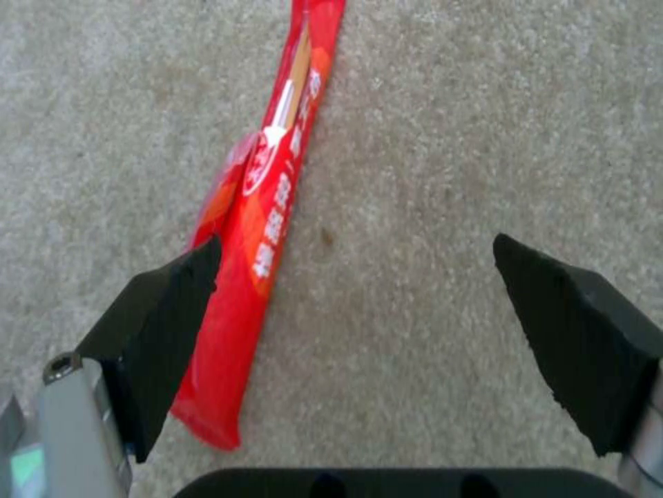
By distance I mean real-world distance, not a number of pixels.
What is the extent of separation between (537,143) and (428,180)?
0.06 meters

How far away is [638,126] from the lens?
161 mm

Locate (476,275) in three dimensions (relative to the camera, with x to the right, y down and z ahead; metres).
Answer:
(0.071, 0.010, 0.164)

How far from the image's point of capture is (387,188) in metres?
0.19

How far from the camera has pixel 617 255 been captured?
15.0 cm

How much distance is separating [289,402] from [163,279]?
9.8 cm

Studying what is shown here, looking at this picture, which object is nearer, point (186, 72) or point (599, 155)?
point (599, 155)

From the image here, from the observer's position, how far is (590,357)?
8.1 centimetres

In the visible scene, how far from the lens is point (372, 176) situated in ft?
0.64

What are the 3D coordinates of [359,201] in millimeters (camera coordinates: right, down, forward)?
(15, -20, 192)

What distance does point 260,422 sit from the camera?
17.5 centimetres

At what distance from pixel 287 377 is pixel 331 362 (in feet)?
0.08

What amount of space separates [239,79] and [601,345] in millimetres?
239

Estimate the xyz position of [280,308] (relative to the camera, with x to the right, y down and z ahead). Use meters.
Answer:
(-0.030, 0.025, 0.188)

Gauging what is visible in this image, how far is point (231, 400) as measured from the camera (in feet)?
0.55

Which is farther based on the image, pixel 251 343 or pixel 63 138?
pixel 63 138

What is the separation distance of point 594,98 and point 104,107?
0.34 meters

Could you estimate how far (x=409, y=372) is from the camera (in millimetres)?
162

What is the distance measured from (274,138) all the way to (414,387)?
125mm

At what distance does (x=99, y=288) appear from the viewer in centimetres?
22.6

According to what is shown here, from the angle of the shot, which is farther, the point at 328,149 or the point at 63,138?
the point at 63,138
